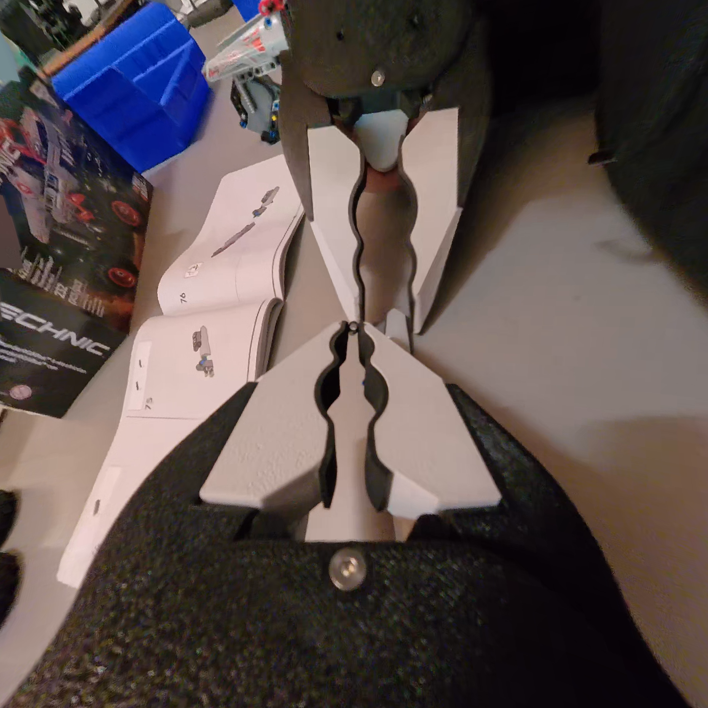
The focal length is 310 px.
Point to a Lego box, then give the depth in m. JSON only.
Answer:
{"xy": [56, 230], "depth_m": 0.261}

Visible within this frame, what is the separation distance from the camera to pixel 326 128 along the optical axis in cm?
14.5

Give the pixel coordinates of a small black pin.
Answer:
(353,326)

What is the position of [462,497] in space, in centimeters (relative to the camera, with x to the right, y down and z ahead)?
(2.3, 3.0, 6.5)

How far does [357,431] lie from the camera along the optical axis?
164 mm

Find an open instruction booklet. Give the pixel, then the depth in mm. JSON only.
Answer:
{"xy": [222, 269], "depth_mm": 247}

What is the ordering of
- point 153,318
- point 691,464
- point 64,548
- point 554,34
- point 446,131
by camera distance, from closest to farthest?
point 691,464
point 446,131
point 554,34
point 64,548
point 153,318

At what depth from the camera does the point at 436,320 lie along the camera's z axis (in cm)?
17.6

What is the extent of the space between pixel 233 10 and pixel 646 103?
3.091 ft

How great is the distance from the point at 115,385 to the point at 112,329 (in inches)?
2.08

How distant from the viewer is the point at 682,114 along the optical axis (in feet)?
0.390

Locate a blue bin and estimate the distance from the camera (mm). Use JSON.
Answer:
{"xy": [131, 83], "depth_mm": 359}

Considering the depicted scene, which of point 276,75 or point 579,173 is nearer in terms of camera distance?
point 579,173

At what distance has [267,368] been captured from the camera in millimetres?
207

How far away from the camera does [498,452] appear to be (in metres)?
0.075

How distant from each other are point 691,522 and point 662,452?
0.023 meters

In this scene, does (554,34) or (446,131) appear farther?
(554,34)

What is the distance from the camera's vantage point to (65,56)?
2.120 metres

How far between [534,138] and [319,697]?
0.923 ft

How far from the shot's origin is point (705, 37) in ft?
0.327

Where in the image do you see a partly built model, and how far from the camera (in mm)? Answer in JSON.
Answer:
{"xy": [250, 60], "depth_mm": 277}

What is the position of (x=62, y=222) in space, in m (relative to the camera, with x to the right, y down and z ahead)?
(-0.256, -0.116, 0.269)
